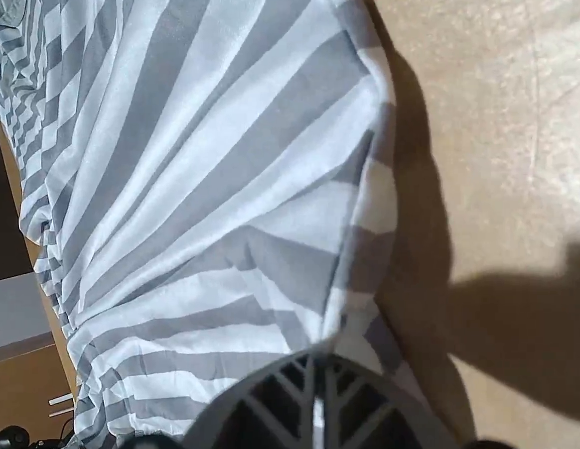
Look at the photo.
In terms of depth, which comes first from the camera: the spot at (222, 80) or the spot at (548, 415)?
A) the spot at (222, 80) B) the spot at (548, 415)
B
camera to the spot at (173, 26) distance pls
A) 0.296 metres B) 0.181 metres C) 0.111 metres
B
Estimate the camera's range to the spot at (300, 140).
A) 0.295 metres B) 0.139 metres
B
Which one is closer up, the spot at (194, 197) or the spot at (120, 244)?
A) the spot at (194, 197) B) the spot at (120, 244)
A
